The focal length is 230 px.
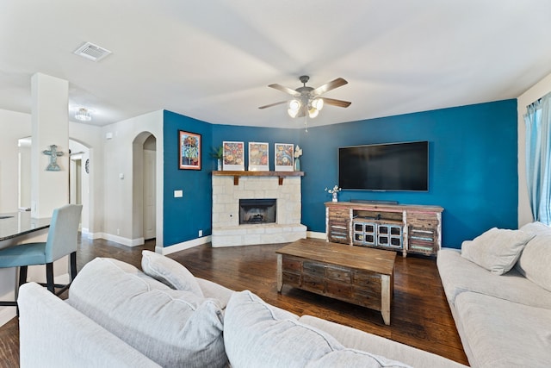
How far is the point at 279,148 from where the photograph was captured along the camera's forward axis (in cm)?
529

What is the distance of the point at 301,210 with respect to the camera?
5.41 meters

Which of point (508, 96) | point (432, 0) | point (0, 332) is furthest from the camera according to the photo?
point (508, 96)

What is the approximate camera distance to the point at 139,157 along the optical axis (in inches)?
187

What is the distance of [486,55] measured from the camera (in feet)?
7.63

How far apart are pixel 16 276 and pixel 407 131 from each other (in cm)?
572

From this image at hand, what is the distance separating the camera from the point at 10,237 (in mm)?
1807

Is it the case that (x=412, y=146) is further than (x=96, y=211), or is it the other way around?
(x=96, y=211)

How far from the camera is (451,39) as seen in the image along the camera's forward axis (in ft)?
6.75

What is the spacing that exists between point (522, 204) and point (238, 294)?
4594mm

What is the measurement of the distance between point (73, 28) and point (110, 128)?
11.9ft

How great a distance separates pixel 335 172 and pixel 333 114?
1.28 metres

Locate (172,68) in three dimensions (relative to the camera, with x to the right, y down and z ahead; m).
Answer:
(-1.14, -1.28, 2.60)

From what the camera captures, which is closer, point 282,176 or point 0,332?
point 0,332

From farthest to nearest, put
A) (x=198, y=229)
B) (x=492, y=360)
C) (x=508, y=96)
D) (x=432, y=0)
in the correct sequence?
(x=198, y=229)
(x=508, y=96)
(x=432, y=0)
(x=492, y=360)

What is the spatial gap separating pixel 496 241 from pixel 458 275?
0.56 meters

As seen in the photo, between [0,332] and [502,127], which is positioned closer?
[0,332]

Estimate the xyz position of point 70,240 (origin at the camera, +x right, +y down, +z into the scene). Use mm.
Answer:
(-2115, 585, 2410)

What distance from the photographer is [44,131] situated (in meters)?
2.71

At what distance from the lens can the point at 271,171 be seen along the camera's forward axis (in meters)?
5.27

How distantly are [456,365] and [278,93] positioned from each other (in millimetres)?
3199

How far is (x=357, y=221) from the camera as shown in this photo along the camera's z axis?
14.2ft

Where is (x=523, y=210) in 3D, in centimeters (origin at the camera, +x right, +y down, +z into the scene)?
(363, 39, 343)
